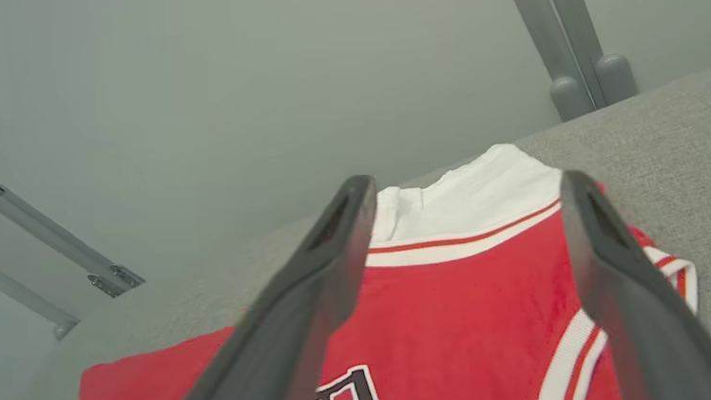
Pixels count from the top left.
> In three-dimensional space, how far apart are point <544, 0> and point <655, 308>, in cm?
52.9 cm or so.
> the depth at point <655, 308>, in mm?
Looks like 67 mm.
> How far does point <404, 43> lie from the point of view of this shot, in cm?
Somewhere near 58.3 cm.
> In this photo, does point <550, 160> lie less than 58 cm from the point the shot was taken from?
yes
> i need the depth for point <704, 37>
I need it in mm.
It's roughly 474 mm from the lens.
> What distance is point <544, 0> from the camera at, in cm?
Close to 50.0 cm.
